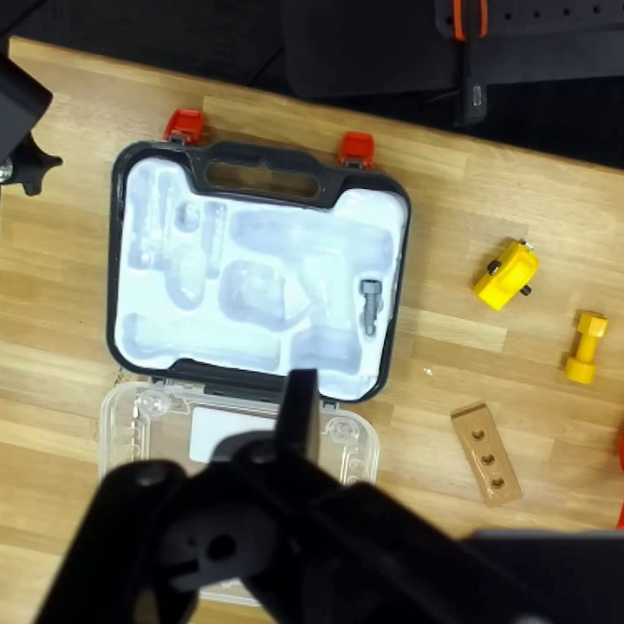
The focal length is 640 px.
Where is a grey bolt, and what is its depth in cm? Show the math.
Position in the image: (371, 305)
Edges: (370, 280), (370, 335)
Size in the image = 335 − 280 = 55 px
True size ≈ 5.5 cm
Depth = focal length × true size ÷ size in the image = 640 × 5.5 ÷ 55 = 64.0 cm
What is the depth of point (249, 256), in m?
0.600
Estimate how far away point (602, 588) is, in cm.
8.6
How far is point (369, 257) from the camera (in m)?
0.600
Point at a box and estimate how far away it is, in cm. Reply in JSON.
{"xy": [218, 375], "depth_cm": 63.9}
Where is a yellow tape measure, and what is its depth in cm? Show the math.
Position in the image: (507, 276)
Edges: (483, 302), (535, 253)
Size in the image = √((535 − 483)² + (302 − 253)²) = 71 px
True size ≈ 6.6 cm
Depth = focal length × true size ÷ size in the image = 640 × 6.6 ÷ 71 = 59.5 cm
